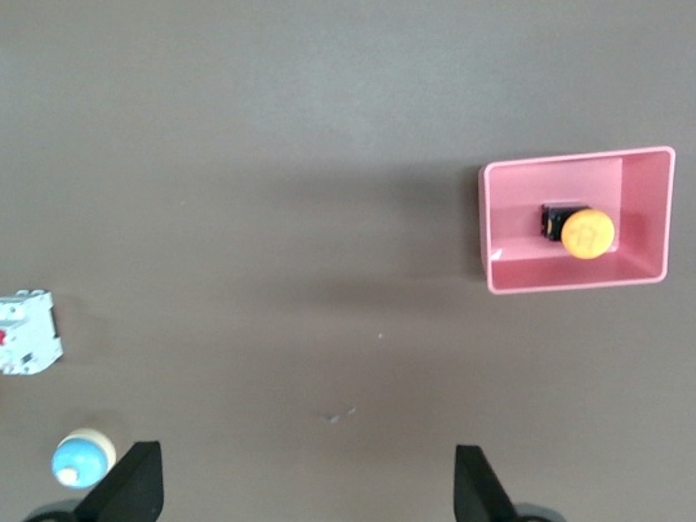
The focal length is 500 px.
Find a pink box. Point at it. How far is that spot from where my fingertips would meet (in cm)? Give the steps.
Where the fingertips would meet: at (313, 458), depth ≈ 16.4 cm
Pink box: at (512, 230), depth ≈ 47.3 cm
Forward = object depth − fingertip depth = 47.3 − 16.4 = 30.9 cm
Right of the fingertips ≈ 16.9 cm
Down from the fingertips ≈ -10.4 cm
Total distance = √(forward² + right² + down²) = √(30.9² + 16.9² + (-10.4)²) = 36.7 cm
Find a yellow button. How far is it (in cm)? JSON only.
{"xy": [585, 233], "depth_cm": 38.9}
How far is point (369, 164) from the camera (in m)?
0.467
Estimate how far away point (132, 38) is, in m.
0.451
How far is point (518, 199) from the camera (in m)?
0.465
